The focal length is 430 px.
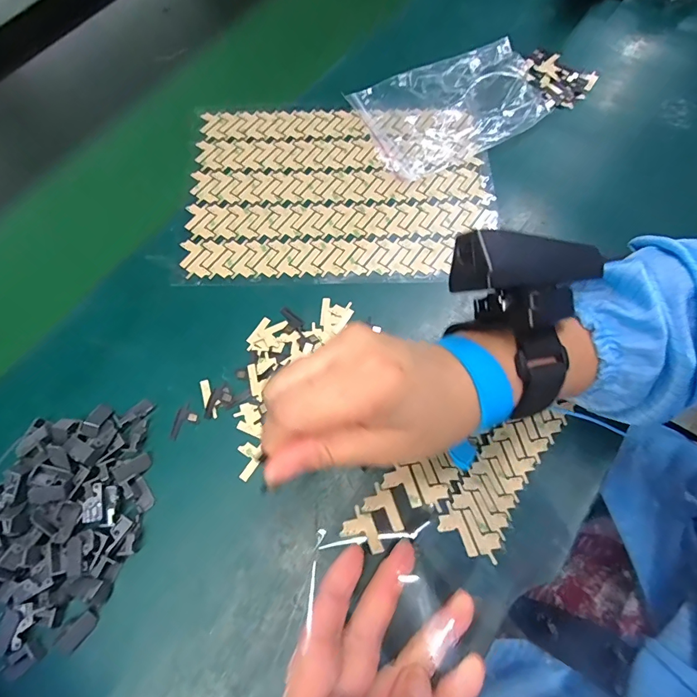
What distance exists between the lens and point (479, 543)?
0.208 meters

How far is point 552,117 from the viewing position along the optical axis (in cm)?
37.3

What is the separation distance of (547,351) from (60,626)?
0.985ft

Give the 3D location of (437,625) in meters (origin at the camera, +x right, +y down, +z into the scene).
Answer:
(0.039, 0.121, 0.186)

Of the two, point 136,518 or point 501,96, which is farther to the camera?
point 501,96

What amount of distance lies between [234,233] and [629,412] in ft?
0.960

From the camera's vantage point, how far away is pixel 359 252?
32.5 cm

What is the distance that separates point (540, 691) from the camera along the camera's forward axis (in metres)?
0.298

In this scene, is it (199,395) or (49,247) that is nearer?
(199,395)

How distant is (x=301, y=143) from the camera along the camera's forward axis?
0.364 m

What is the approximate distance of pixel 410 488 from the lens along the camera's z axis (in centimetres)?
21.8

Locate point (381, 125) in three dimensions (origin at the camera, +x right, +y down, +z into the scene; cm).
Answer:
(2.8, -19.3, 36.8)

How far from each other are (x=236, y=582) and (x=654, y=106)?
1.668 ft

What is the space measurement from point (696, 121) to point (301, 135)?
13.52 inches

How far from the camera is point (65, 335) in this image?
0.304 m

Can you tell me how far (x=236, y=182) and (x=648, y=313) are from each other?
301 mm

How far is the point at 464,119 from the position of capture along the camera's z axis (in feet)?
1.199

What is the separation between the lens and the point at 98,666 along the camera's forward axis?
0.234 metres

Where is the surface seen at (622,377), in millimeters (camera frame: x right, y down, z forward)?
(144, 15, 223)

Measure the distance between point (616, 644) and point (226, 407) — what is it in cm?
29.1

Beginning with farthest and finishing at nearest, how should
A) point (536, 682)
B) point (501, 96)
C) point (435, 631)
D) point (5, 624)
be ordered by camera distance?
point (501, 96) → point (536, 682) → point (5, 624) → point (435, 631)

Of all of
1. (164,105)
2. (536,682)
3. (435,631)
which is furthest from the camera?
(164,105)
